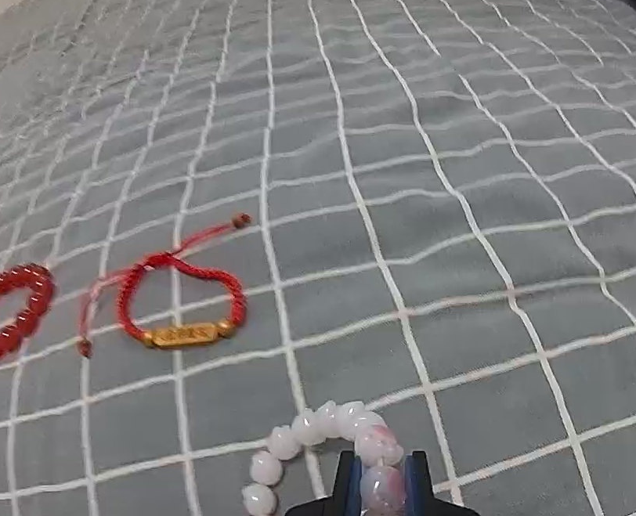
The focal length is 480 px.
Order pixel (x=301, y=177) and pixel (x=345, y=403) by distance to the camera: which is closest?
Answer:
pixel (x=345, y=403)
Which object, pixel (x=164, y=384) or pixel (x=125, y=270), has more distance to the camera?
Answer:
pixel (x=125, y=270)
Is pixel (x=166, y=16) further back in the scene than pixel (x=19, y=430)?
Answer:
yes
Distance from camera to pixel (x=3, y=348): does it exceed 13 inches?
Answer:
no
